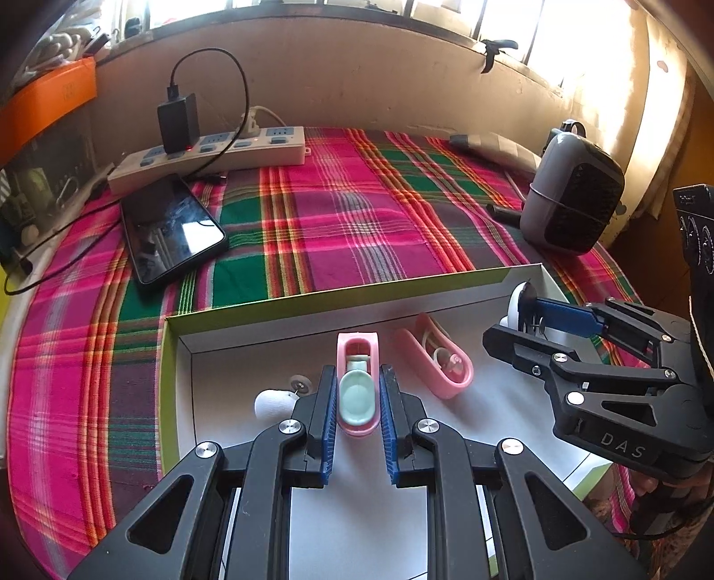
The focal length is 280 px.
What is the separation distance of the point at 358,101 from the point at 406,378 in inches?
17.22

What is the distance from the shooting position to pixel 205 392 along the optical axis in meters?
0.121

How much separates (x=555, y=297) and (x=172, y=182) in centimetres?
36.0

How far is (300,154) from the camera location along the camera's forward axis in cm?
26.4

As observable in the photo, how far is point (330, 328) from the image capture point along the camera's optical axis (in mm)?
150

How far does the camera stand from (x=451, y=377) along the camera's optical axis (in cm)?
13.3

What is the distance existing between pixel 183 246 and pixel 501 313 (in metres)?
0.236

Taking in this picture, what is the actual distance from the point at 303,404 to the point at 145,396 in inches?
4.01

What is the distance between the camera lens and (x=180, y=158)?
22.8 centimetres

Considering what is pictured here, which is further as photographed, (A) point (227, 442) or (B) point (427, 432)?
(A) point (227, 442)

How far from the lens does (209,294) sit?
15.7 cm

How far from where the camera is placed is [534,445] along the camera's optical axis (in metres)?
0.124

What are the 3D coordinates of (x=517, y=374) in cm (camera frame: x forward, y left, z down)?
(15.2, -10.4, 4.6)

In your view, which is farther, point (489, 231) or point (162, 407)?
point (489, 231)

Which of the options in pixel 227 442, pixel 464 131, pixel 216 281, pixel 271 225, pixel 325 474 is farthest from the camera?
pixel 464 131

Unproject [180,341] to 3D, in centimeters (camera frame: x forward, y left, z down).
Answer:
(11.8, 9.0, 1.9)

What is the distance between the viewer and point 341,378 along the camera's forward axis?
4.26 inches
